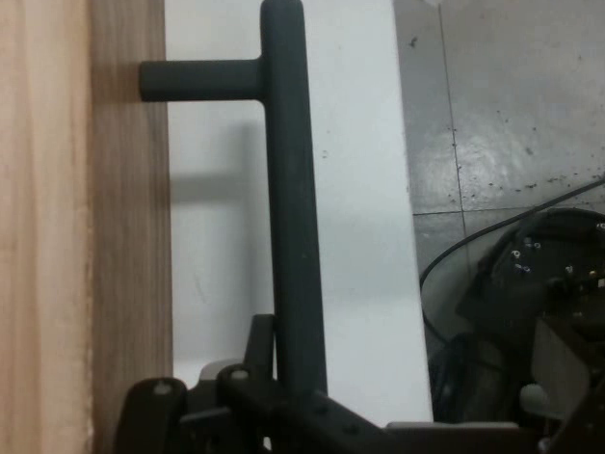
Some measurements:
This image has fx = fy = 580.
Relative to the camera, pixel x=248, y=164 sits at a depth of 26.3 cm.
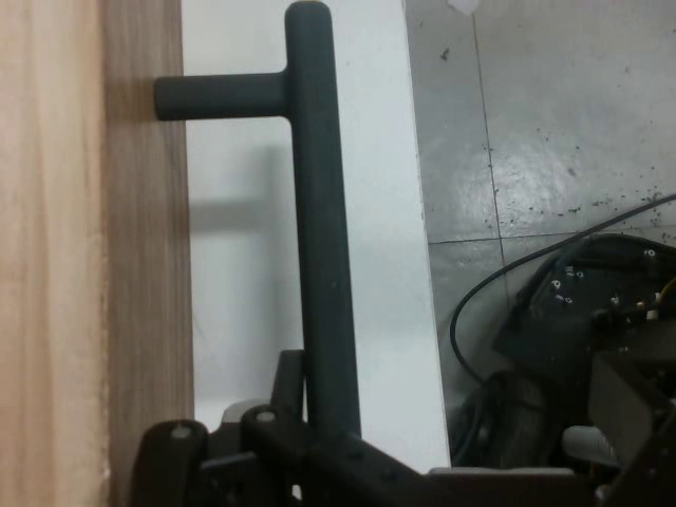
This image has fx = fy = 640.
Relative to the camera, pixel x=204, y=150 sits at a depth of 26.7 cm.
